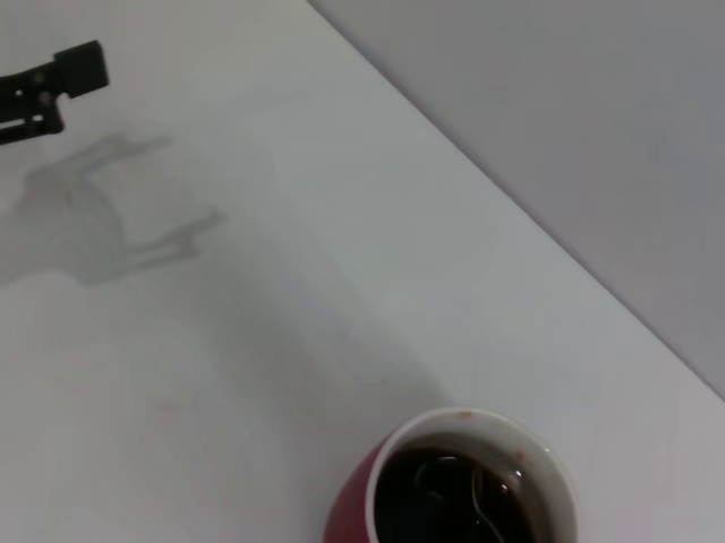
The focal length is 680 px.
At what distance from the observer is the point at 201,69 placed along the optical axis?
0.47m

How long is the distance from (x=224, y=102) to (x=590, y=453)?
314mm

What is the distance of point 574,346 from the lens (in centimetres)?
39.7

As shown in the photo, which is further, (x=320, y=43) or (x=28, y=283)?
(x=320, y=43)

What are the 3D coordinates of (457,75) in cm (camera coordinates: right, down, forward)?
(5.5, -12.6, 43.6)

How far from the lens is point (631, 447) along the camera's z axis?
36.6 centimetres

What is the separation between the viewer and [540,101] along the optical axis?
15.30 inches

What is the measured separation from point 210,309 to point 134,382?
0.06 m

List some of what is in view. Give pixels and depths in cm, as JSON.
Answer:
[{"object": "blue spoon", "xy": [482, 516], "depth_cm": 28.9}, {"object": "cup", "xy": [352, 509], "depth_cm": 25.5}]

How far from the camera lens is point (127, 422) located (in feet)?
1.06

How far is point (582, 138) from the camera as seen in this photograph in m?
0.38

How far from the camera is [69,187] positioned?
396 mm

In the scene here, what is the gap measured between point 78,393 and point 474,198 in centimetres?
26.3

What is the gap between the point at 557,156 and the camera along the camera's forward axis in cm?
40.0

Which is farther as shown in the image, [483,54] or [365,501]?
[483,54]

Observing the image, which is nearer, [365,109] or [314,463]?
[314,463]

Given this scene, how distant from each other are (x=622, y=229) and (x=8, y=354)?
327 mm

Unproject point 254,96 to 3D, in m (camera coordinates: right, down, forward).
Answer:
(-0.079, -0.120, 0.469)
